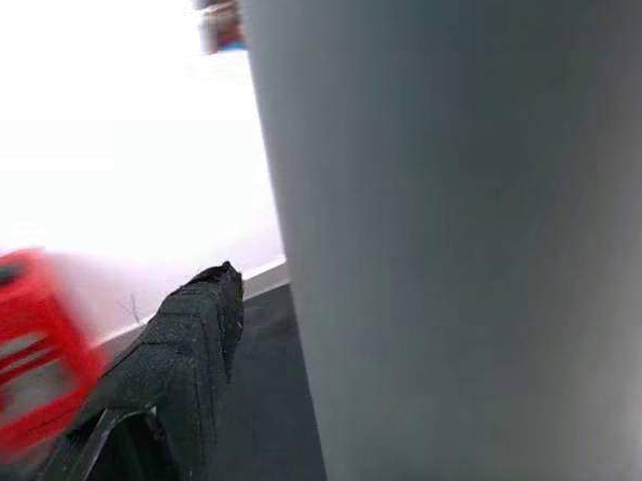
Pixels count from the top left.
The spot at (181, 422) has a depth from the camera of 6.5 centimeters.
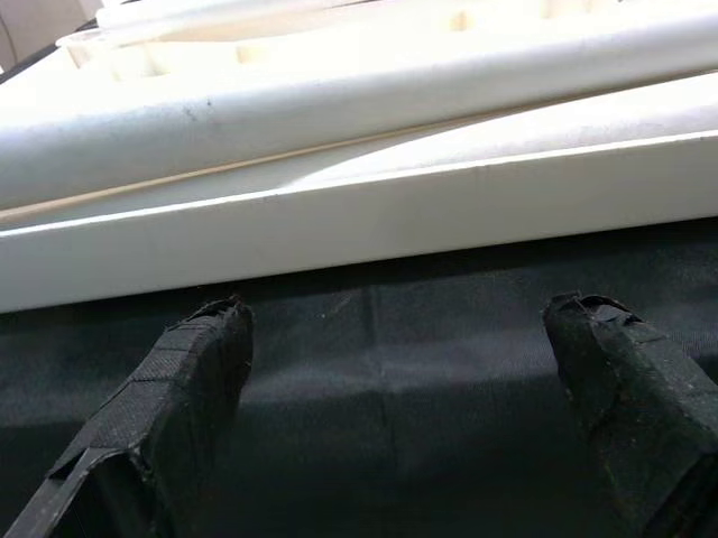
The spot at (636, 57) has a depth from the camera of 15.2 centimeters.
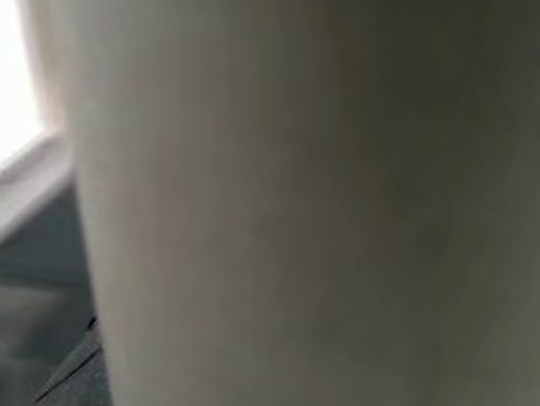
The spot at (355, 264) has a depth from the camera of 4.7 centimeters.
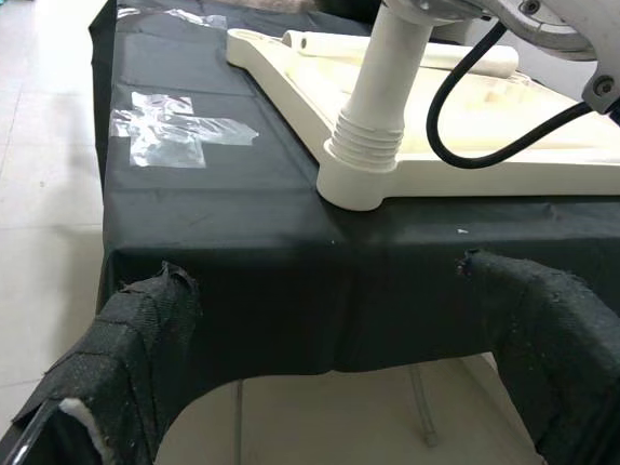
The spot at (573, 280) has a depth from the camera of 8.0 centimeters.
